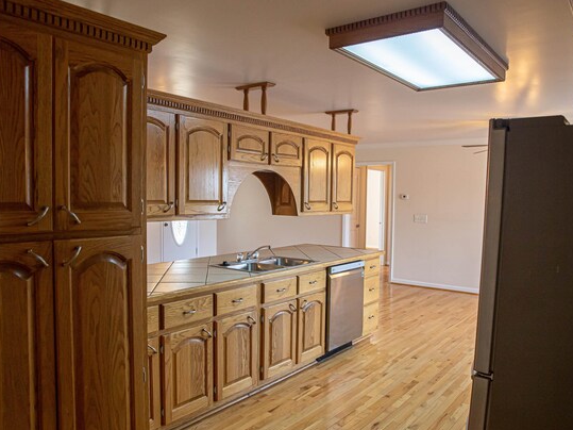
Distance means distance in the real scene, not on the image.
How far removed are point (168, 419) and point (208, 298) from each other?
2.47 ft

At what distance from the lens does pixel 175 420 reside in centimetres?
267

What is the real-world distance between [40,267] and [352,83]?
263 centimetres

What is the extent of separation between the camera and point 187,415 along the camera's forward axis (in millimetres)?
2735

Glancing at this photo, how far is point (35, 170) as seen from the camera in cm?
152

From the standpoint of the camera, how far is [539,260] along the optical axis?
1243mm

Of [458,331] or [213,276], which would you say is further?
[458,331]

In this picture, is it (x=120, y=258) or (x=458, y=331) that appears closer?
(x=120, y=258)

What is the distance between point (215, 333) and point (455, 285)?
200 inches

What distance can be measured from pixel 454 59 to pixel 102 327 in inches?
91.4

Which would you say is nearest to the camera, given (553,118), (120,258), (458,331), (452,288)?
(553,118)

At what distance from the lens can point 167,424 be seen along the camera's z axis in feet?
8.58

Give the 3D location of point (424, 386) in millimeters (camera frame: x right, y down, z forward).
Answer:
(1109, 1378, 3448)

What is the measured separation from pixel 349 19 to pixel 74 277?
1738 mm

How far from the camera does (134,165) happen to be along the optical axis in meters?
1.80

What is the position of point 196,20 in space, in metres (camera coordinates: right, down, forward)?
(-0.46, -0.99, 2.23)

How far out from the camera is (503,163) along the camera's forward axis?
1.30 m

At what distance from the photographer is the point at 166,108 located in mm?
2796

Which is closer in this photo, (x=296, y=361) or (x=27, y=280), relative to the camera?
(x=27, y=280)

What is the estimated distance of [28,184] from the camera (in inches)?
59.3

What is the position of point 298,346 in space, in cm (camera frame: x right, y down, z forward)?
(10, 110, 361)

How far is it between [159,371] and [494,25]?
265 cm

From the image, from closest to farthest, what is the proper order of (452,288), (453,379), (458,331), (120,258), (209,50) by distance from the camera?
(120,258), (209,50), (453,379), (458,331), (452,288)
